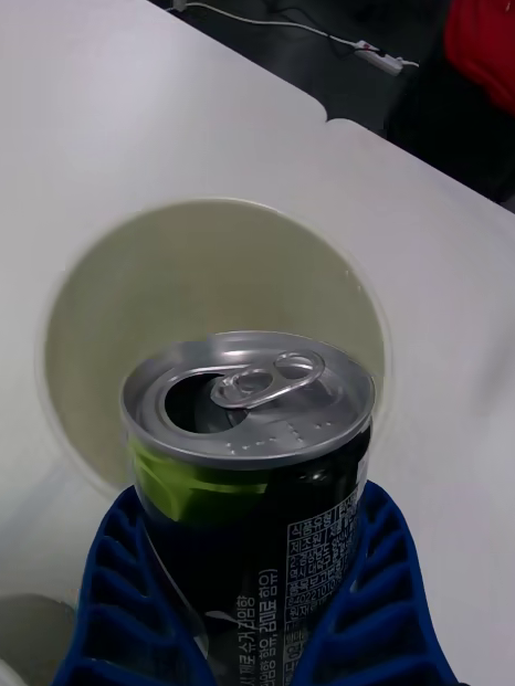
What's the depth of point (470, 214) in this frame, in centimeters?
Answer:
62.8 centimeters
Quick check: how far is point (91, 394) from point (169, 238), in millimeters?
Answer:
121 millimeters
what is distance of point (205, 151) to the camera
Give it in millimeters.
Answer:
597 millimeters
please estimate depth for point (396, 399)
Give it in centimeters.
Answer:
50.2 centimeters
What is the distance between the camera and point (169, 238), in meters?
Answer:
0.302 meters
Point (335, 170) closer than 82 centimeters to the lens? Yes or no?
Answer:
yes
